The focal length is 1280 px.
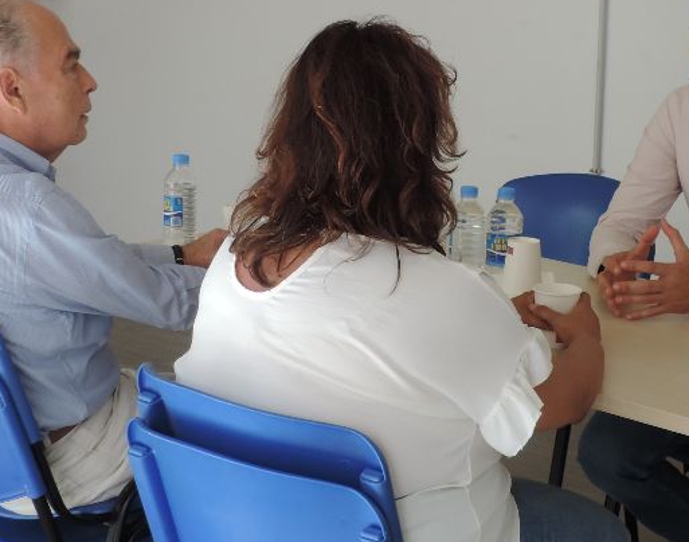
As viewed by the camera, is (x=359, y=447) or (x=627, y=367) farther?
(x=627, y=367)

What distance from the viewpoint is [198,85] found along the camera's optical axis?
18.6 feet

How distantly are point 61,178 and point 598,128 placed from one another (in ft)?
10.4

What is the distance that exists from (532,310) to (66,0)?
458 centimetres

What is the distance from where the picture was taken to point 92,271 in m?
2.13

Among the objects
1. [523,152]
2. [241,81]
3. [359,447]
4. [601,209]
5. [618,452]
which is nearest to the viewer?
[359,447]

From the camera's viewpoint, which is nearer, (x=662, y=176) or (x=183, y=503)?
(x=183, y=503)

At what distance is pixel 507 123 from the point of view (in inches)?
179

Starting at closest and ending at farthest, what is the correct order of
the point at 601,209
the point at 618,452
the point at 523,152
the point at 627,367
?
1. the point at 627,367
2. the point at 618,452
3. the point at 601,209
4. the point at 523,152

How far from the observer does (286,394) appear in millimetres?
1623

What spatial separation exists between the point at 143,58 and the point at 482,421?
4560 mm

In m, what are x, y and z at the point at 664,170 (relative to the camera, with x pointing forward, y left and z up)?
(3.01, -0.76, 0.24)

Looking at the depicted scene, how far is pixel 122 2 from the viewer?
5934 millimetres

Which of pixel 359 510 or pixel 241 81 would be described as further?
pixel 241 81

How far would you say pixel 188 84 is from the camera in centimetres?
570

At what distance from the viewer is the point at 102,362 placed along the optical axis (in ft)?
7.58

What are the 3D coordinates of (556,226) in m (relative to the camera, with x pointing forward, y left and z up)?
(3.25, -0.54, 0.11)

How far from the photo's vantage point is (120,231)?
20.3 feet

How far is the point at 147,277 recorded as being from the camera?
2231mm

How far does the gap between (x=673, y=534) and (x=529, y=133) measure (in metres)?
2.06

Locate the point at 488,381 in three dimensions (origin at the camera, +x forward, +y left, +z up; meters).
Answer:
(1.61, -0.18, -0.14)

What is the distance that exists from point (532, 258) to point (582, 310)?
388mm

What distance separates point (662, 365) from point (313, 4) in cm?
332
